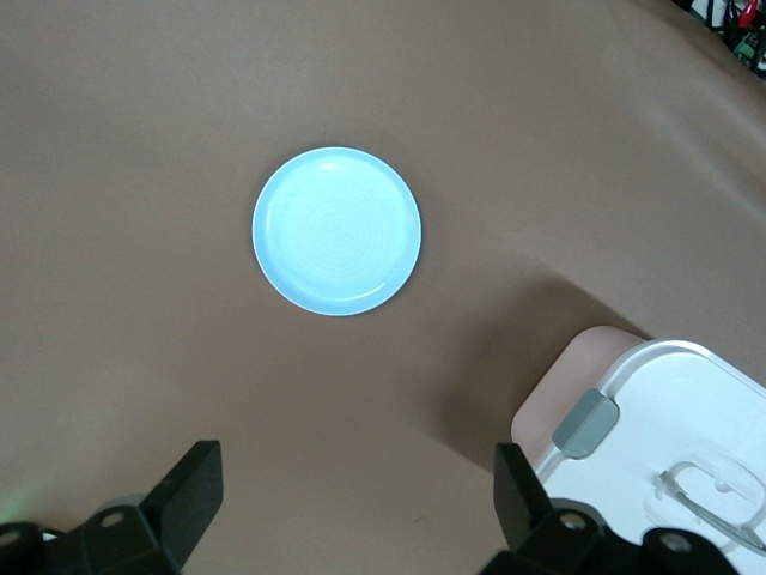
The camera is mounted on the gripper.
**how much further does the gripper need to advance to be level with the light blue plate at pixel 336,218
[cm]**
Approx. 36.8 centimetres.

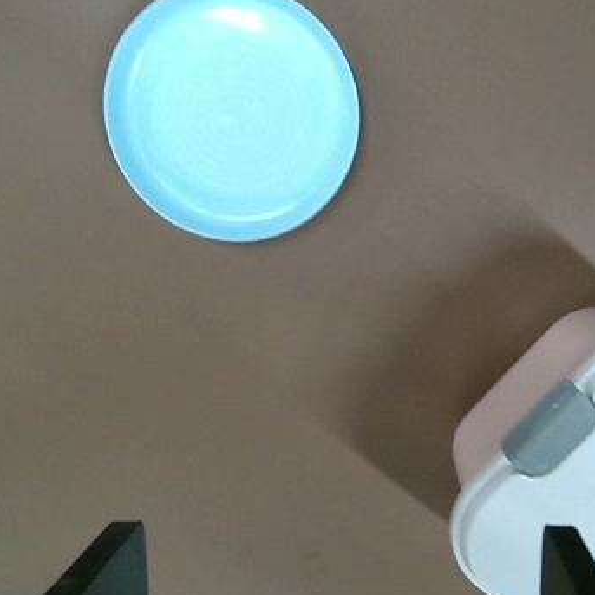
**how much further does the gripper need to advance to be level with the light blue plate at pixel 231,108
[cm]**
Approx. 35.8 centimetres.

